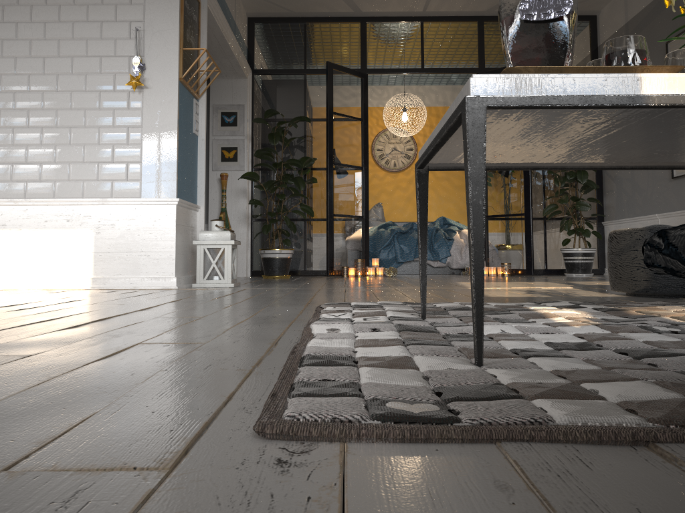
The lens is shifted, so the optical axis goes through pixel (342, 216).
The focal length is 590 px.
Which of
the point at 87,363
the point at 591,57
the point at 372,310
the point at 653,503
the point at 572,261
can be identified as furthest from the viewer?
the point at 591,57

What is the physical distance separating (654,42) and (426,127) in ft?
13.8

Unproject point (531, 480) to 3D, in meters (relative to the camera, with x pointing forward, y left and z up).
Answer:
(0.51, -0.16, -0.23)

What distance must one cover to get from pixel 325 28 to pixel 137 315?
17.9ft

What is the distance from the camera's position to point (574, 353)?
112 centimetres

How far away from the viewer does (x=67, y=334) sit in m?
1.54

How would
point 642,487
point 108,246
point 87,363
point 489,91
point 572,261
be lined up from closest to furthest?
point 642,487
point 489,91
point 87,363
point 108,246
point 572,261

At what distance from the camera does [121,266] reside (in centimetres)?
389

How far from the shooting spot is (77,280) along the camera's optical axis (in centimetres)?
387

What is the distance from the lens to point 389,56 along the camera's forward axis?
6.84m

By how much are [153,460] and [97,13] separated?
13.3ft

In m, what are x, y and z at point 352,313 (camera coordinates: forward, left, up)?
(1.80, -0.03, -0.30)

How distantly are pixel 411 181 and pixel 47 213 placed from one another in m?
6.30

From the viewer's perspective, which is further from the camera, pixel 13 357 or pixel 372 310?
pixel 372 310

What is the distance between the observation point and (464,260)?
275 inches

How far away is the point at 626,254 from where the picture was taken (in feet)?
9.61

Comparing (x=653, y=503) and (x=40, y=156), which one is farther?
(x=40, y=156)

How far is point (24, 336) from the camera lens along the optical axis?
149 centimetres

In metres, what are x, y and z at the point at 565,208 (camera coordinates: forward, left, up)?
(6.70, -2.52, 0.09)

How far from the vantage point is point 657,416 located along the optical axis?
2.14 ft

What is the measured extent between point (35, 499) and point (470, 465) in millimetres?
373

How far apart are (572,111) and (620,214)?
5796 millimetres

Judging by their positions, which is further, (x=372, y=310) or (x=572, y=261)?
(x=572, y=261)
